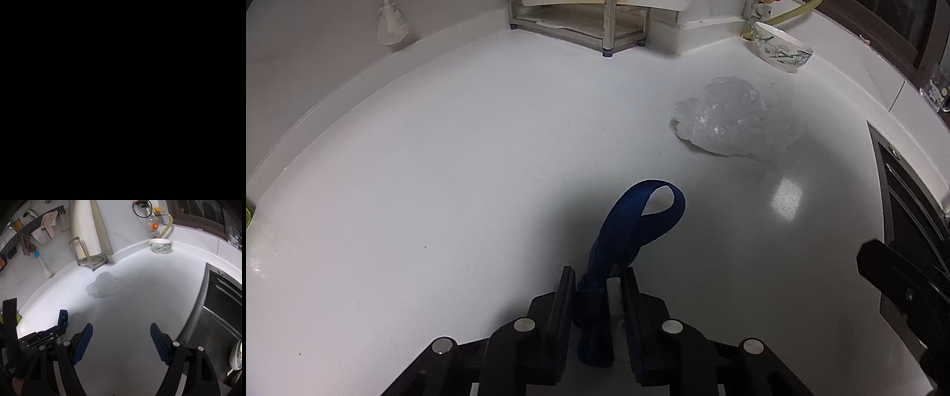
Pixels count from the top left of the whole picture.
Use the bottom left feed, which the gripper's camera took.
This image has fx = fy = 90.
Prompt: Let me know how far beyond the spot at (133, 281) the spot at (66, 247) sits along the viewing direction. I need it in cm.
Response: 13.6cm

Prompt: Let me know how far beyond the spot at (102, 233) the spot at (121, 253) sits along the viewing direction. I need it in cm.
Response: 7.5cm

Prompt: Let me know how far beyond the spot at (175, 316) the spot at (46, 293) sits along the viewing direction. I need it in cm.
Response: 23.0cm

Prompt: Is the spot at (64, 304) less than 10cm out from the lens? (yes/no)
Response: no

